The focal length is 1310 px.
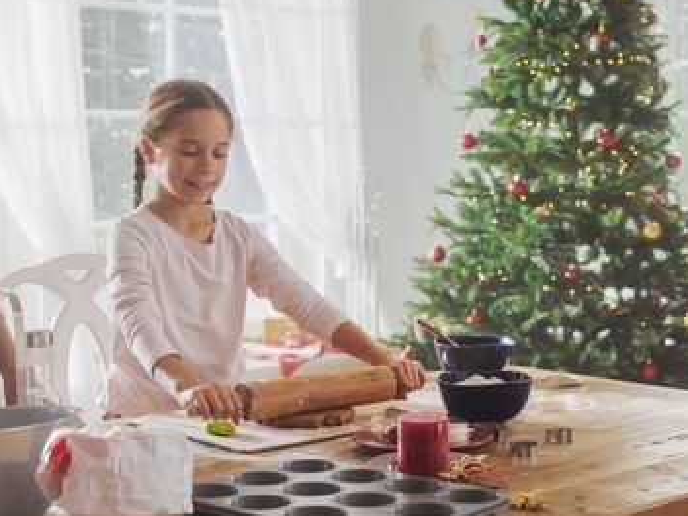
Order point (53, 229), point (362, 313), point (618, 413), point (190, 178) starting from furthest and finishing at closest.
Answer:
point (362, 313) > point (53, 229) > point (190, 178) > point (618, 413)

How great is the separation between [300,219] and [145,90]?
0.67 m

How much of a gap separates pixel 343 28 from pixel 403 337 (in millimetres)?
1167

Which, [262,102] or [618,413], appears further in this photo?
[262,102]

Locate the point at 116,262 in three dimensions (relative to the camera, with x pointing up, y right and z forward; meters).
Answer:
(-0.01, -0.38, 2.22)

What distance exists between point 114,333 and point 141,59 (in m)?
2.09

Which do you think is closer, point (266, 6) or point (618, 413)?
point (618, 413)

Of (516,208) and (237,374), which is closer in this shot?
(237,374)

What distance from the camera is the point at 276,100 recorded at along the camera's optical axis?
174 inches

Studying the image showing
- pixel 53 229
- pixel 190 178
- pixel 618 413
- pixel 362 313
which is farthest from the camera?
pixel 362 313

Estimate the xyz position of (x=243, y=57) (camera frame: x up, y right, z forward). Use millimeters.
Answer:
(660, -330, 4335)

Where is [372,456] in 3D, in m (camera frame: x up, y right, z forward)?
(-0.24, 0.04, 1.62)

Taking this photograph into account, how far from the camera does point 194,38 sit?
4397 mm

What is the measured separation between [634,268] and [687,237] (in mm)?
198

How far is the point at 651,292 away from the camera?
3.87 m

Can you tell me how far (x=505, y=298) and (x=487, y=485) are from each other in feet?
8.06

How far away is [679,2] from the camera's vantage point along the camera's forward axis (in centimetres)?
477

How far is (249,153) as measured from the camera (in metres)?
4.44

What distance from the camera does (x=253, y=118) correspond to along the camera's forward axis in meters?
4.36

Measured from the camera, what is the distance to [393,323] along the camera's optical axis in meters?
4.90

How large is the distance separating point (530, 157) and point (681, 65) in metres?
1.13

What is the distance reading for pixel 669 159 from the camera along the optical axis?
390cm

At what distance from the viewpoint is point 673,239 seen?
3.89 metres
